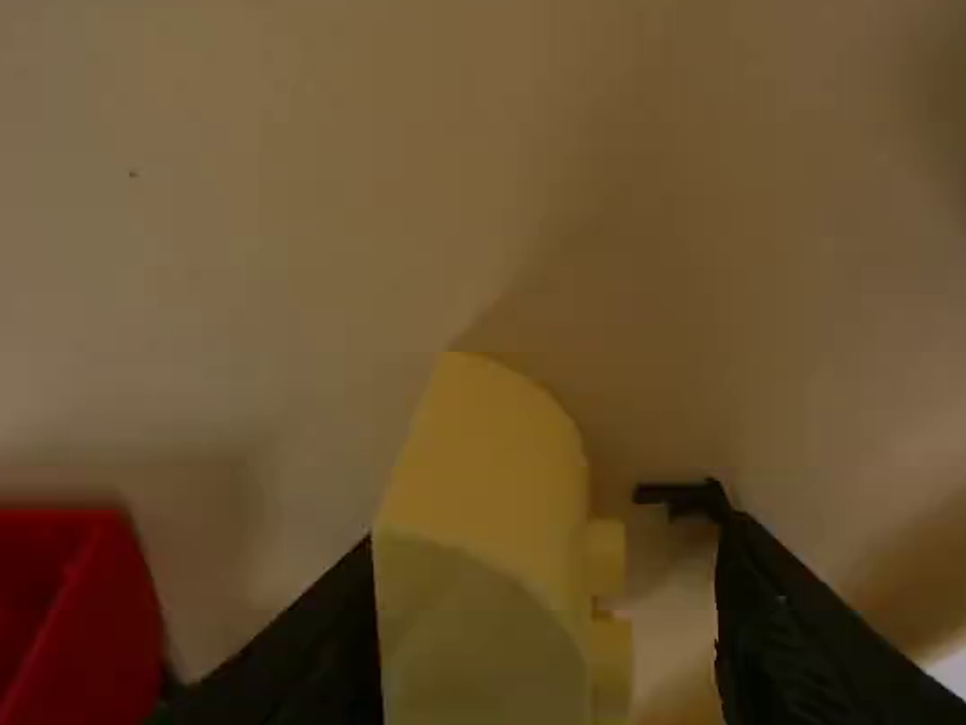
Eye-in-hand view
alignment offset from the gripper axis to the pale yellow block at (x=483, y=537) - Left by 7 mm and up by 27 mm.
